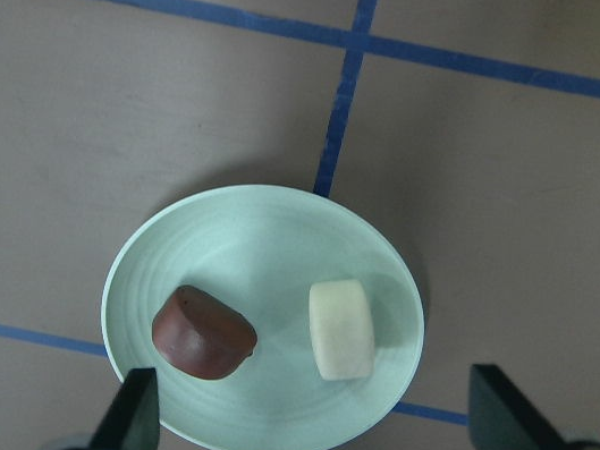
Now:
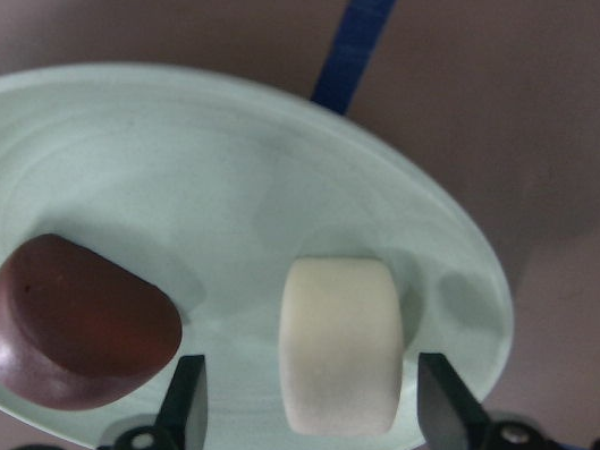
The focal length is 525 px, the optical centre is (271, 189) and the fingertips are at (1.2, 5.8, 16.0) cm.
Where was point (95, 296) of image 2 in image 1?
[215, 310]
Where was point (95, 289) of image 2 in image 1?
[215, 307]
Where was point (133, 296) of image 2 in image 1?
[232, 314]
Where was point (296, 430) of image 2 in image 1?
[325, 378]
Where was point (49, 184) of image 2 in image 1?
[191, 256]
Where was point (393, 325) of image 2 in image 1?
[366, 312]
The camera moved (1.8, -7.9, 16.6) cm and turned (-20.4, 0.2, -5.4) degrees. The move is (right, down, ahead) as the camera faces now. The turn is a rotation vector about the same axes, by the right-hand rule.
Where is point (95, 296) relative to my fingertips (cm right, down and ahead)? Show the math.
Match in image 1: (215, 310)
Lens distortion: small
With the camera's turn undone = (215, 310) rotated by (20.4, -0.2, 5.4) degrees = (212, 115)
Parallax in y = 115 - 296 = -181 px
Pixels from centre = 115 - 189 = -74 px
Depth = (focal length * move down - pixels from centre * move ahead) / parallax = (525 * (-7.9) - (-74) * 16.6) / (-181) = (-4147.5 - (-1228.4)) / (-181) = -2919.1 / (-181) = 16.1 cm
Right of the camera = (x - centre x) * depth / focal length = (95 - 271) * 16.1 / 525 = -5.4 cm
Down from the camera = (y - centre y) * depth / focal length = (296 - 189) * 16.1 / 525 = 3.3 cm
Offset = (right, down, depth) - fingertips = (-5.4, 3.3, 16.1) - (1.2, 5.8, 16.0) = (-6.6, -2.5, 0.1) cm
Between the fingers? no
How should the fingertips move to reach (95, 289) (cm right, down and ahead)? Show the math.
Match in image 1: (215, 307)
Lens distortion: small
With the camera's turn undone = (215, 307) rotated by (20.4, -0.2, 5.4) degrees = (212, 112)
Parallax in y = 112 - 289 = -177 px
Pixels from centre = 112 - 189 = -77 px
Depth = (focal length * move down - pixels from centre * move ahead) / parallax = (525 * (-7.9) - (-77) * 16.6) / (-177) = (-4147.5 - (-1278.2)) / (-177) = -2869.3 / (-177) = 16.2 cm
Right of the camera = (x - centre x) * depth / focal length = (95 - 271) * 16.2 / 525 = -5.4 cm
Down from the camera = (y - centre y) * depth / focal length = (289 - 189) * 16.2 / 525 = 3.1 cm
Offset = (right, down, depth) - fingertips = (-5.4, 3.1, 16.2) - (1.2, 5.8, 16.0) = (-6.6, -2.7, 0.2) cm
Between the fingers? no
